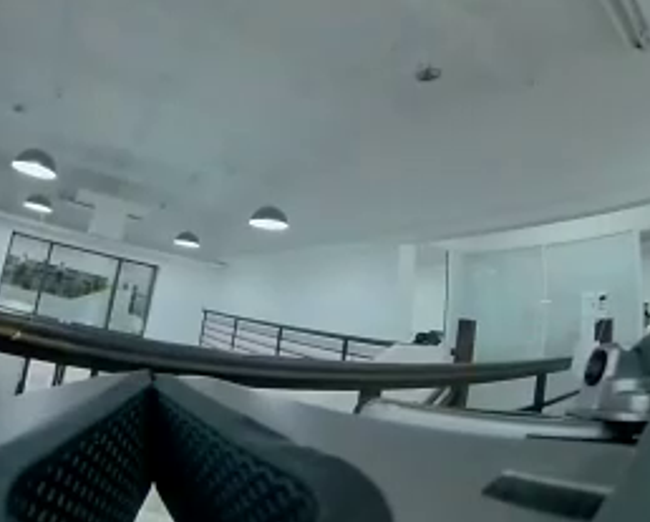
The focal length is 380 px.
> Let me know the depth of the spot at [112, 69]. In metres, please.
3.13
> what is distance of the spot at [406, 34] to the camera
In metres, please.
3.16
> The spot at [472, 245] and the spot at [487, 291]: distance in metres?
0.67
